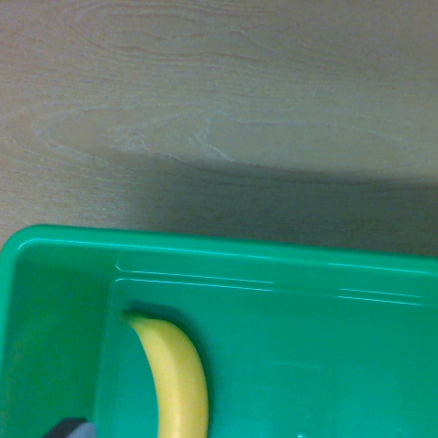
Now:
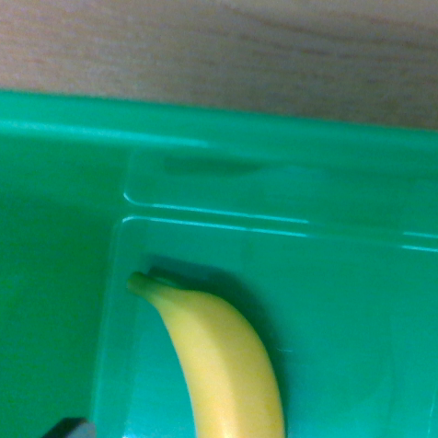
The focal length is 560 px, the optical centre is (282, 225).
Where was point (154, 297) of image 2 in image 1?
[133, 324]
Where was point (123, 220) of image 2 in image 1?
[115, 280]
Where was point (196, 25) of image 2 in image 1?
[157, 170]
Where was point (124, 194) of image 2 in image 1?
[116, 266]
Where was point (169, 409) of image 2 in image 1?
[142, 391]
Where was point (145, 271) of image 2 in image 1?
[128, 309]
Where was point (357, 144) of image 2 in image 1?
[216, 247]
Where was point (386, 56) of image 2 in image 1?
[264, 185]
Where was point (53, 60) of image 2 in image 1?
[76, 190]
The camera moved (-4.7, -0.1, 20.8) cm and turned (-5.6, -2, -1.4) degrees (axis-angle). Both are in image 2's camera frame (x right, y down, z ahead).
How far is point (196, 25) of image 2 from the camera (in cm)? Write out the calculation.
Same point in image 1: (157, 170)
Lens distortion: small
Without the rotation = (157, 170) rotated by (5.6, 2, 1.4) degrees = (178, 112)
Parallax in y = 112 - 25 = 87 px
Pixels from centre = 112 - 225 = -113 px
Depth = (focal length × move down - pixels from centre × move ahead) / parallax = (560 × (-0.1) - (-113) × 20.8) / 87 = (-56 - (-2350.4)) / 87 = 2294.4 / 87 = 26.4 cm
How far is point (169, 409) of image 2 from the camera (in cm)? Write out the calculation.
Same point in image 1: (142, 391)
Lens distortion: small
Without the rotation = (142, 391) rotated by (5.6, 2, 1.4) degrees = (162, 329)
Parallax in y = 329 - 409 = -80 px
Pixels from centre = 329 - 225 = 104 px
Depth = (focal length × move down - pixels from centre × move ahead) / parallax = (560 × (-0.1) - 104 × 20.8) / (-80) = (-56 - 2163.2) / (-80) = -2219.2 / (-80) = 27.7 cm
